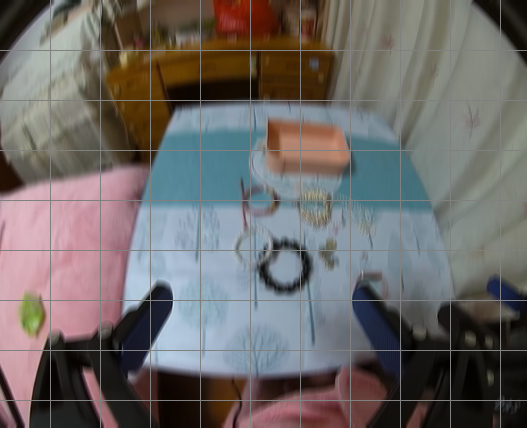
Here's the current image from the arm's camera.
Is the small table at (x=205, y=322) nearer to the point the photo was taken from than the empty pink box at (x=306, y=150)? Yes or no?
yes
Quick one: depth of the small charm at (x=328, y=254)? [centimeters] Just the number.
35.0
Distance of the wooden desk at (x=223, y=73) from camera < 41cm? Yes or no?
no
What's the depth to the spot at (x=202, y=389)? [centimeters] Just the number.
67.6
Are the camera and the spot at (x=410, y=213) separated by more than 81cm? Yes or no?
no
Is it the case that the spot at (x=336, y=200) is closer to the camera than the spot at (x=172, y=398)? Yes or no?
yes
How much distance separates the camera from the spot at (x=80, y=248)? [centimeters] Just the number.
47.8
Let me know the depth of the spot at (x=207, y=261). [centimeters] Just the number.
34.3
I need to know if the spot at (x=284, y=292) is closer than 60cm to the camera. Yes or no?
yes
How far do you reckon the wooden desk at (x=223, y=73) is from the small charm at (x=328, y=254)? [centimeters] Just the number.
95.5
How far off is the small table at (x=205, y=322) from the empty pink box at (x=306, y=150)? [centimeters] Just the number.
40.7
